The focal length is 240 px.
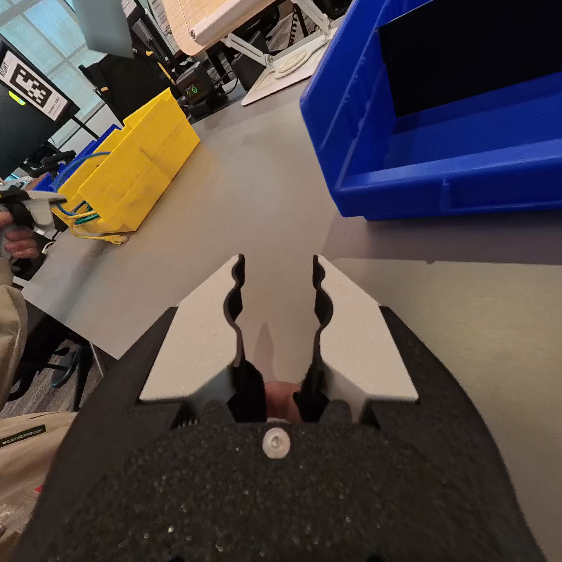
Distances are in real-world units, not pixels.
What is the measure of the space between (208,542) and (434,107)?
12.32 inches

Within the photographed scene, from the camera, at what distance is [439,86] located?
0.672 ft

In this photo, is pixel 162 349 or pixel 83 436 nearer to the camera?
pixel 83 436

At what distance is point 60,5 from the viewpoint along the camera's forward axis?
3.783 metres

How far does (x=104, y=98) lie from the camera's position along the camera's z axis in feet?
5.232

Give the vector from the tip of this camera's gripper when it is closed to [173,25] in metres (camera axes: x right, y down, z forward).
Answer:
(-0.198, -0.456, 0.281)

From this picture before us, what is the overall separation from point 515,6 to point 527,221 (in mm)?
147

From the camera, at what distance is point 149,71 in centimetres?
163.2

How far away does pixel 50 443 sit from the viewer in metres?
0.232

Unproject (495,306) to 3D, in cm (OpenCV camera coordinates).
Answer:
(11.4, 1.3, 12.5)

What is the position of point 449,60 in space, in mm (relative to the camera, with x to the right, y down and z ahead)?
(134, -176, 188)

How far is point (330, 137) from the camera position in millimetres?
145

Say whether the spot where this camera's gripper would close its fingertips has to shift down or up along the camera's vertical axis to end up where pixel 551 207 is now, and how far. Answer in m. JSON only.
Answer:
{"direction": "up", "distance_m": 0.021}

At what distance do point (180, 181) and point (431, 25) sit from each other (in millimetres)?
432

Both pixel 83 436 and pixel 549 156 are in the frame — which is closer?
pixel 83 436

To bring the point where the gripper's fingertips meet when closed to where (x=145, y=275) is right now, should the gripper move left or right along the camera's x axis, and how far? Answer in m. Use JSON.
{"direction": "left", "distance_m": 0.193}

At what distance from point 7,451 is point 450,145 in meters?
0.464

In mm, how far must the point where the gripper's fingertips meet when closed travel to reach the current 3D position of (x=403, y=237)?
94

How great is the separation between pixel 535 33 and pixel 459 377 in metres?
0.238

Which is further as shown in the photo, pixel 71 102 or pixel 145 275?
pixel 71 102

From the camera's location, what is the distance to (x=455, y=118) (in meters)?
0.200

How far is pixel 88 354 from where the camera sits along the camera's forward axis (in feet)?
4.674

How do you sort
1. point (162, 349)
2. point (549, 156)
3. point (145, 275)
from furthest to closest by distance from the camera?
point (145, 275), point (549, 156), point (162, 349)

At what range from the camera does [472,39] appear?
0.572ft

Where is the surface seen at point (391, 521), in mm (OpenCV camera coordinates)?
(19, 41, 40)

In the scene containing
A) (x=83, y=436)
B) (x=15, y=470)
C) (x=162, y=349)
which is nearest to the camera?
(x=83, y=436)

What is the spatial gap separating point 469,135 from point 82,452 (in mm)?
279
